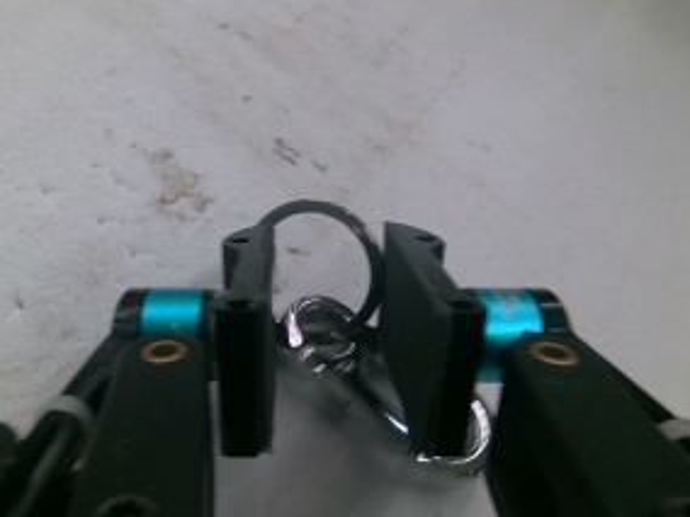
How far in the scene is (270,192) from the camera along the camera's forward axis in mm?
131

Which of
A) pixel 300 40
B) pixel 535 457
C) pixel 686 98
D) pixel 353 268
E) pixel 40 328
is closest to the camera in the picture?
pixel 535 457

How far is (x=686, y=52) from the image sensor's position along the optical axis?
224 millimetres

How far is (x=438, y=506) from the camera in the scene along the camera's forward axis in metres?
0.104

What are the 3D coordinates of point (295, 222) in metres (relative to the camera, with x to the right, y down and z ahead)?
(-0.013, -0.009, 0.128)

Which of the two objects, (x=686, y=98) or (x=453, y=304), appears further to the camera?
(x=686, y=98)

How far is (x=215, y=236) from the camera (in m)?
0.120

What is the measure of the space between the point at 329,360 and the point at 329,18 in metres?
0.123

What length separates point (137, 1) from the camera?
154mm

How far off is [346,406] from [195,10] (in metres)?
0.127

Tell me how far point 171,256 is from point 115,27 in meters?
0.078

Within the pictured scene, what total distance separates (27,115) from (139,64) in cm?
3.4

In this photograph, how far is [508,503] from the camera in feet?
0.241

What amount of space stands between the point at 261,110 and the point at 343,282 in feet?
0.183

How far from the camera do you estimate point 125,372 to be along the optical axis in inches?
2.52

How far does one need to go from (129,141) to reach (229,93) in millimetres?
33

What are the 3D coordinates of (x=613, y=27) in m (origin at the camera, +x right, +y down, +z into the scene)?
(0.103, -0.090, 0.219)

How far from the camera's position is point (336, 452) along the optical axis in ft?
0.339

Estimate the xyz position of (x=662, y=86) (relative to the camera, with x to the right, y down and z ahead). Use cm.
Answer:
(11.4, -6.2, 20.6)

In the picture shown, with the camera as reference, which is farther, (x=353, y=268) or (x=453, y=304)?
(x=353, y=268)

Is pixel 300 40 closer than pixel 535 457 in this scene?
No

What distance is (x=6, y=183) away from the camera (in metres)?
0.111

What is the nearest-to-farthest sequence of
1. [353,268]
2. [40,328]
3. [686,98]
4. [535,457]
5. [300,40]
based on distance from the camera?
[535,457] → [40,328] → [353,268] → [300,40] → [686,98]
